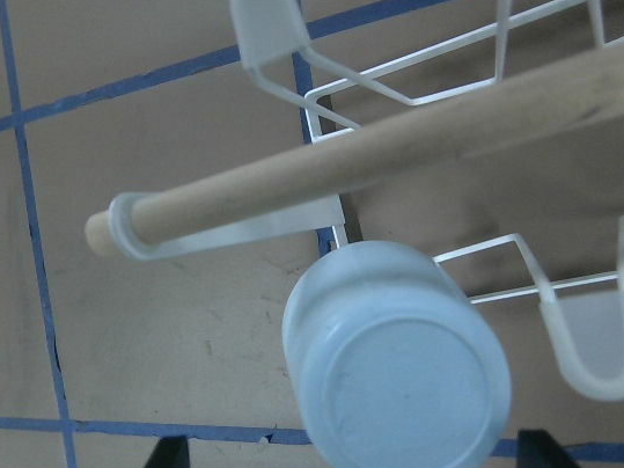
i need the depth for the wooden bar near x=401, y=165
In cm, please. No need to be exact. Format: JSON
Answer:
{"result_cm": 12}
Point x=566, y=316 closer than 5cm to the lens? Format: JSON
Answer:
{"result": false}
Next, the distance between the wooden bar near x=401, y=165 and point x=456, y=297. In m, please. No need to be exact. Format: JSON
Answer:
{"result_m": 0.05}
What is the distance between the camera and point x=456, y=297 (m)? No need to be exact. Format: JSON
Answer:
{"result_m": 0.15}
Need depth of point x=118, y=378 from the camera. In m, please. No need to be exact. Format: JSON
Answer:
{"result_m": 0.39}
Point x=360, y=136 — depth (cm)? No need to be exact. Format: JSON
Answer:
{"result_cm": 12}
